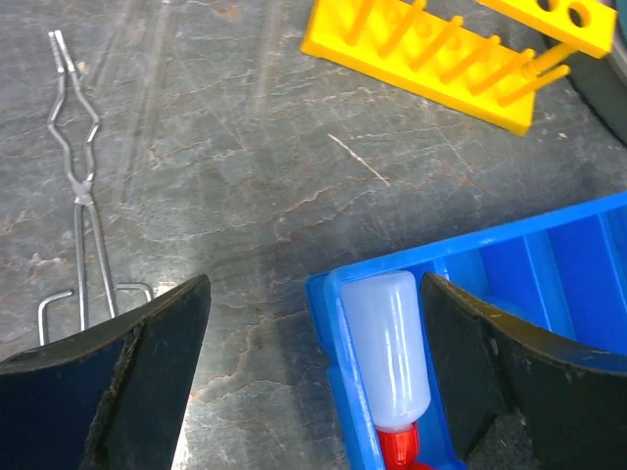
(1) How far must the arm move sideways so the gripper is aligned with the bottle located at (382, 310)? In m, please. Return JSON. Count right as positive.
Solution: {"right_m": 0.046}
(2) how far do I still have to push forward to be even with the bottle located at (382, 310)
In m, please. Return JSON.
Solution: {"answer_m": 0.050}
